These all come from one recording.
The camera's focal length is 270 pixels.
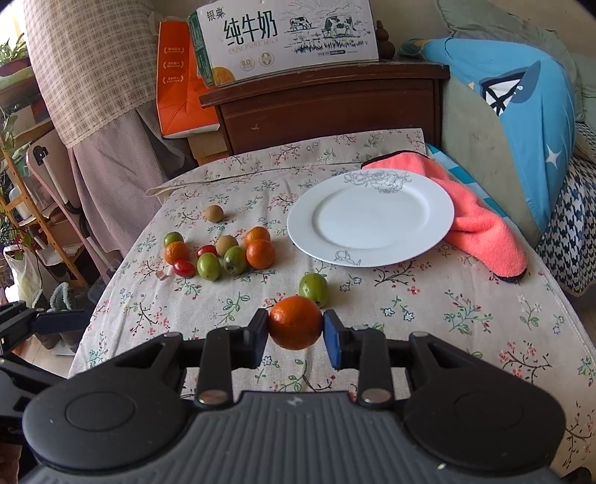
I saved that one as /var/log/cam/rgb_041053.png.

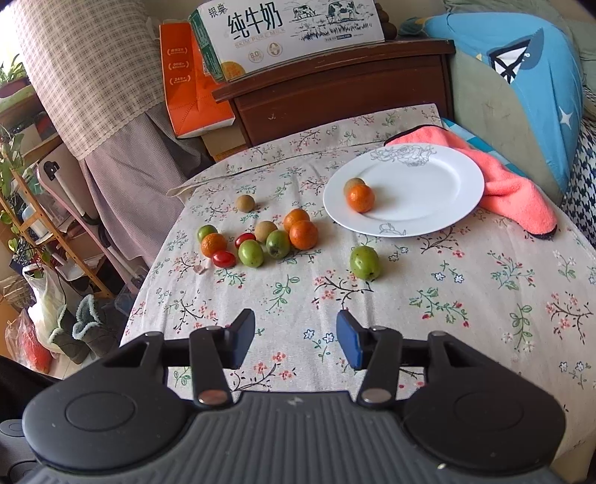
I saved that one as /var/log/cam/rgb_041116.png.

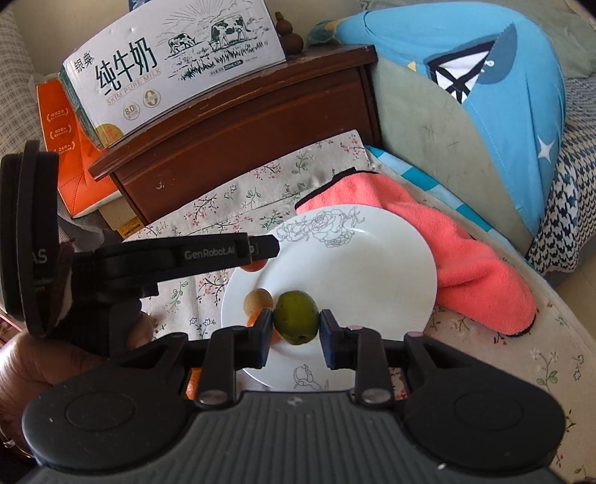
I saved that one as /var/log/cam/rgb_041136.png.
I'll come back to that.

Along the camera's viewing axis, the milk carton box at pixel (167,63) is 32.9 centimeters out.
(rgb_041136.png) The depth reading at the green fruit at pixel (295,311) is 13.3 centimeters.
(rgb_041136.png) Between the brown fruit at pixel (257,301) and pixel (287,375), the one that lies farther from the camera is the brown fruit at pixel (257,301).
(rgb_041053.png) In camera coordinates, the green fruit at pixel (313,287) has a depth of 24.0 centimeters.
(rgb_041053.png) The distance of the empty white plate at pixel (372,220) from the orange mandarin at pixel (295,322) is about 22.5 centimeters.
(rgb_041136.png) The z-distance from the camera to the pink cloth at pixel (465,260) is 20.3 centimeters.
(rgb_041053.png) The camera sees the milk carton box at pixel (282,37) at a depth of 43.1 centimeters.
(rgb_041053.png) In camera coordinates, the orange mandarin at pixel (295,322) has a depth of 12.9 centimeters.
